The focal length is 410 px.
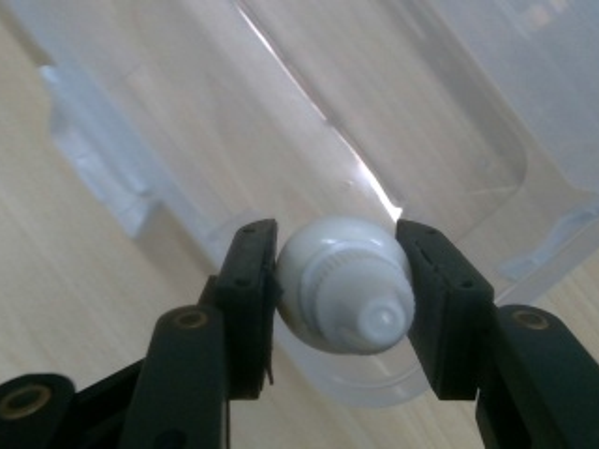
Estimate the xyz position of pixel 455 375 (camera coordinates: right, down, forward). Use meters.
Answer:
(0.029, 0.028, 0.077)

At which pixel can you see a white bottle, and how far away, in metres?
(347, 285), 0.077 metres

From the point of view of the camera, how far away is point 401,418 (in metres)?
0.265

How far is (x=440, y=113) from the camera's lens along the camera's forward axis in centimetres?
26.1

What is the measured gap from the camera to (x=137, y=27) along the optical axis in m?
0.251

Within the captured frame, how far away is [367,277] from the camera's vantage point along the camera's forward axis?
0.250 feet

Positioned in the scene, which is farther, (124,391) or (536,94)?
(536,94)

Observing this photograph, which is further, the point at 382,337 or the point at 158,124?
the point at 158,124

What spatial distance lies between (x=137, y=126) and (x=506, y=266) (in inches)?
9.96

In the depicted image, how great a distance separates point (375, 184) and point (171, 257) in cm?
13.7

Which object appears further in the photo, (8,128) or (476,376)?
(8,128)

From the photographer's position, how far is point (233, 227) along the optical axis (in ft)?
0.843

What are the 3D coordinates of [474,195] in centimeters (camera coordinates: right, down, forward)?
(11.3, -1.9, 26.4)

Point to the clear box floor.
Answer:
(341, 103)

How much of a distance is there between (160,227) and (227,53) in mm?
117

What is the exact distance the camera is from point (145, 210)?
17.5 centimetres

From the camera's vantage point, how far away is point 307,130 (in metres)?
0.258

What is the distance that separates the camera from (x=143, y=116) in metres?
0.253

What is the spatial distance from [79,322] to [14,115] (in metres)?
0.136
